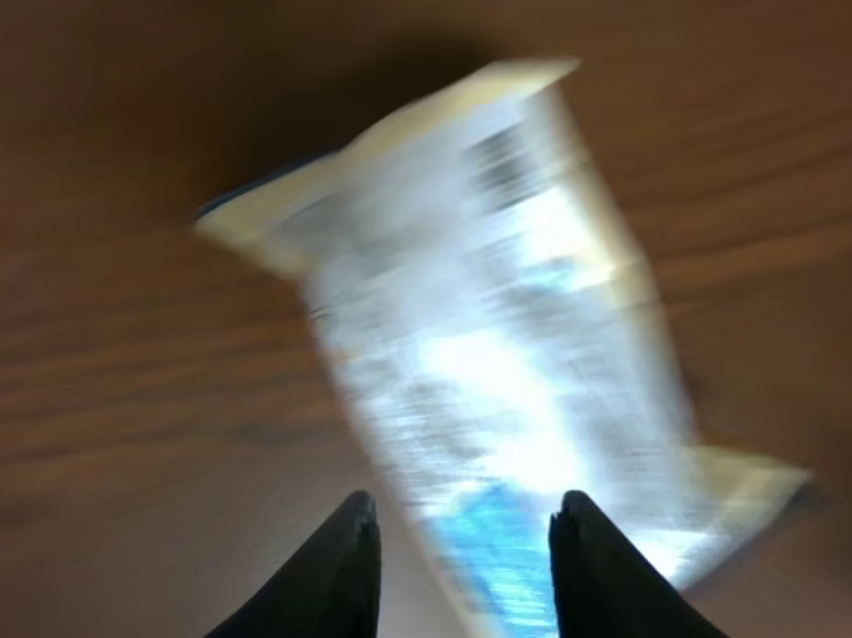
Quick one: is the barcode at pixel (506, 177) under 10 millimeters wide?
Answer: no
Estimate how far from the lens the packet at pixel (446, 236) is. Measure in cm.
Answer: Around 19.5 centimeters.
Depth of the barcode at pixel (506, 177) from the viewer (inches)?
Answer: I'd say 7.7 inches.
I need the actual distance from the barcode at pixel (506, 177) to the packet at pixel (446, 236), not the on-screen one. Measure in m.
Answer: I get 0.028 meters.
